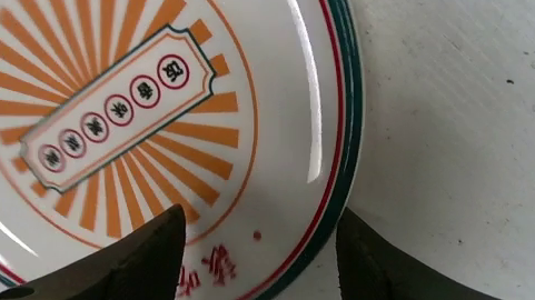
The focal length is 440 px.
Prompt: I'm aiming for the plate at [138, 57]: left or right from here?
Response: left

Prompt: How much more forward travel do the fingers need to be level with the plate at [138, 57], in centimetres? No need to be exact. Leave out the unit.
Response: 4

